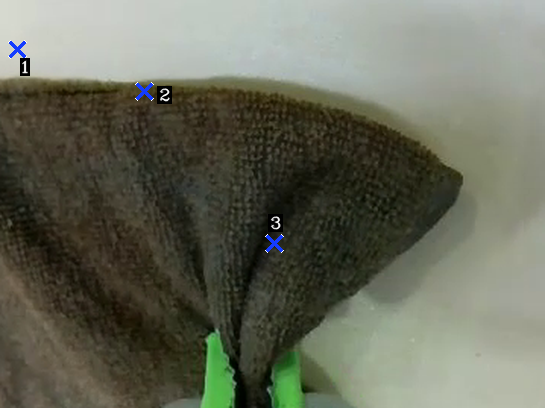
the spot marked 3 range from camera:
12.7 cm
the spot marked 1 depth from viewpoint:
13.8 cm
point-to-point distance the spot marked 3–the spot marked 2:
4.9 cm
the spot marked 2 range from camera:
13.2 cm
